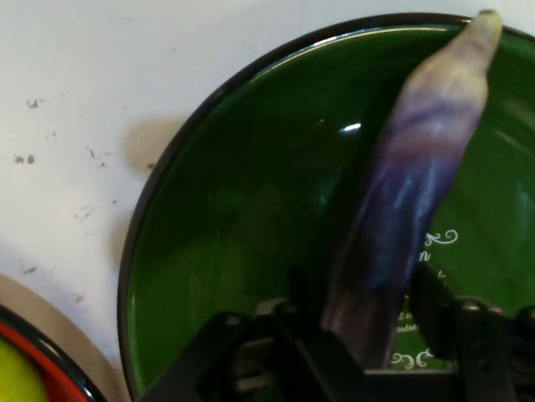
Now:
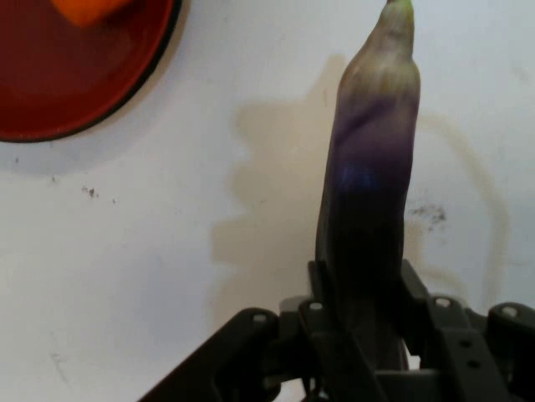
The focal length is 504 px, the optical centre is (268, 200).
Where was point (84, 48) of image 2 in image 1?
out of view
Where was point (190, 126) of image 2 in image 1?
out of view
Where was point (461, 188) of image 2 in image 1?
out of view
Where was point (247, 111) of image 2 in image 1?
out of view
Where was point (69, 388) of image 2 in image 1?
out of view
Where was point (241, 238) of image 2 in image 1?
out of view
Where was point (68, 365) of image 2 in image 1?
out of view
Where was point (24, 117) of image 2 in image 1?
out of view
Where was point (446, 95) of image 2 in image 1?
out of view
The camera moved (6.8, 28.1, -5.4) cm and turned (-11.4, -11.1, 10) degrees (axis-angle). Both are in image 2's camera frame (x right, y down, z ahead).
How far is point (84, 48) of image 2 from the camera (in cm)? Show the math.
Match in image 1: out of view, so can't triangulate
Depth by eye: about 34.4 cm
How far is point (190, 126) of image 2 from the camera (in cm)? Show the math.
Match in image 1: out of view, so can't triangulate
Depth by eye: about 35.4 cm
